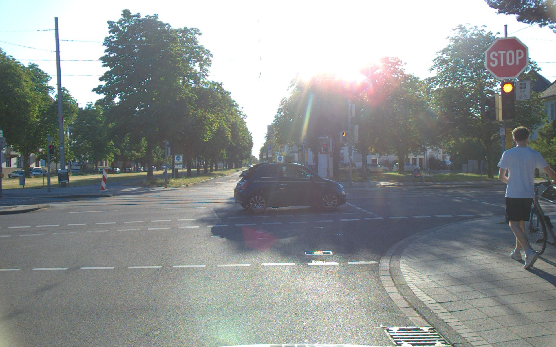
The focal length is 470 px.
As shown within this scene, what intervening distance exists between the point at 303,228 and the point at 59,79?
28825 mm

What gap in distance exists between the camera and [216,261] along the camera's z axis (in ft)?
24.5

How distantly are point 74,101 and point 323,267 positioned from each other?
235ft

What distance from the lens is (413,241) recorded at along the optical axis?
30.4 ft

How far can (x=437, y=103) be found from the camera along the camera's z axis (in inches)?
1537

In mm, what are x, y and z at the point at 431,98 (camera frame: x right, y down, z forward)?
(12045, -5560, 37740)

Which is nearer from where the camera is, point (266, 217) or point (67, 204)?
point (266, 217)

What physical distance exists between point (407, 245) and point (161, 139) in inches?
1363

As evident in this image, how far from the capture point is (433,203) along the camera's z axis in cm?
1626

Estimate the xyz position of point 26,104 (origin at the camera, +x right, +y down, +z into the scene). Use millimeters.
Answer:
(-32803, -8060, 59905)

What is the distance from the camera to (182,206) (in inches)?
645

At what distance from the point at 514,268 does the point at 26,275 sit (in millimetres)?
6841

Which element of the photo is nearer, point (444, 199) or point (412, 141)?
point (444, 199)

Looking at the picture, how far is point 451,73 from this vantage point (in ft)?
121

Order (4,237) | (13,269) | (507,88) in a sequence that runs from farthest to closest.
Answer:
1. (507,88)
2. (4,237)
3. (13,269)

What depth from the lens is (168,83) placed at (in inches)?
1554

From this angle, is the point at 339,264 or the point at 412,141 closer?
the point at 339,264

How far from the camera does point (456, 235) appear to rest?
938cm

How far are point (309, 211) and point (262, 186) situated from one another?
1699mm

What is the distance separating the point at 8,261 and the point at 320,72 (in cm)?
3939

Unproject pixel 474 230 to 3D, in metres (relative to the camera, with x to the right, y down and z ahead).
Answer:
(4.09, 1.21, 9.96)

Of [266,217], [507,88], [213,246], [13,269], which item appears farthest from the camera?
[507,88]

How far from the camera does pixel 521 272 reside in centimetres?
615
